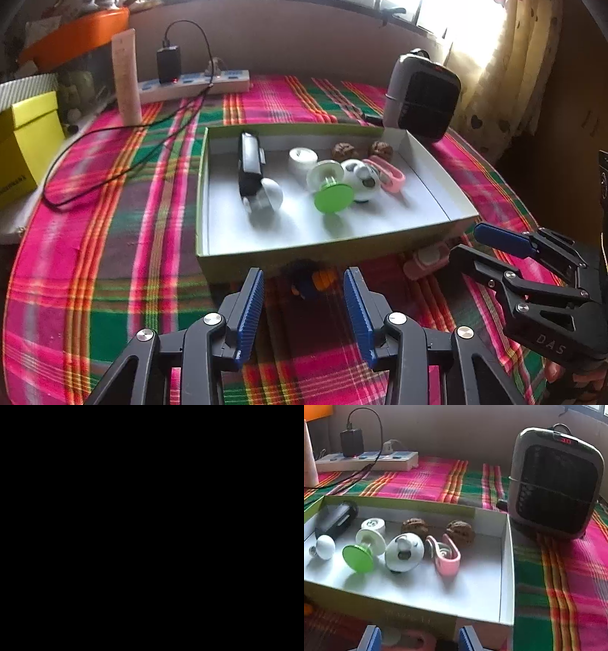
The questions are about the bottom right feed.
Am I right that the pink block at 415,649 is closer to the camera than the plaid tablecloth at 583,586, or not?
Yes.

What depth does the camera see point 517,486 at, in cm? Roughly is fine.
Roughly 27 cm.

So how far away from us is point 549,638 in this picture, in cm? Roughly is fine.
Roughly 16 cm.

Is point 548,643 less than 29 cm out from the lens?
Yes.

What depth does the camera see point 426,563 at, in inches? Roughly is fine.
Roughly 9 in.

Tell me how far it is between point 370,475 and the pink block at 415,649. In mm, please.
Roughly 381 mm.

